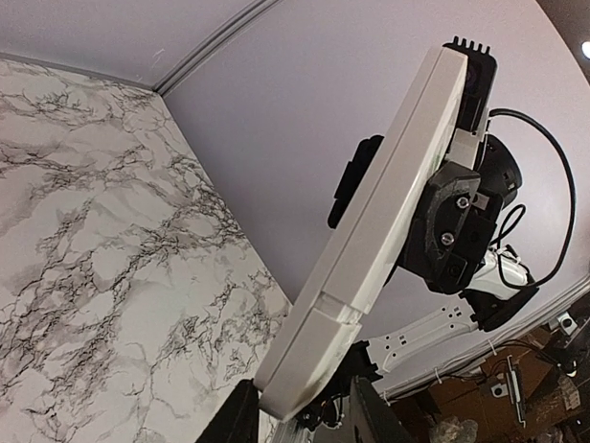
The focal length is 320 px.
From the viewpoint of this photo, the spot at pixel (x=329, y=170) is 71.8 centimetres away.
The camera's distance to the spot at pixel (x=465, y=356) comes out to 70.5 centimetres.
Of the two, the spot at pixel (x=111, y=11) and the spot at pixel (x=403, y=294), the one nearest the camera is the spot at pixel (x=111, y=11).
